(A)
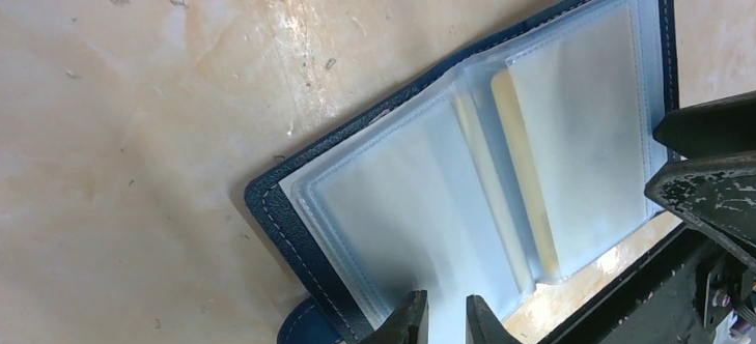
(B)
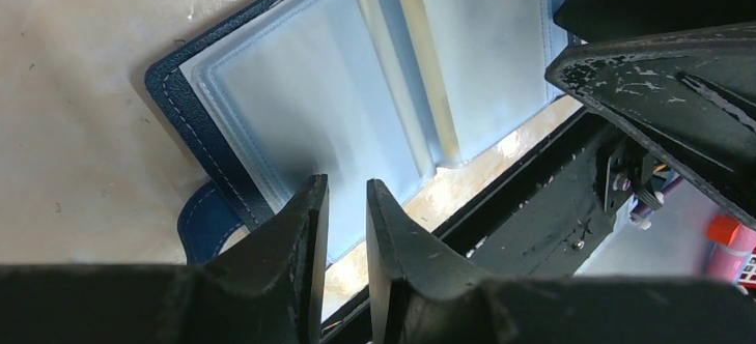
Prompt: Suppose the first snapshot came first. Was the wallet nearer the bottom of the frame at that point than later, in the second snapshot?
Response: Yes.

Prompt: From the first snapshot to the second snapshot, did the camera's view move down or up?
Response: Down.

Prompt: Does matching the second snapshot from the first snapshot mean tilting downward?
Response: Yes.

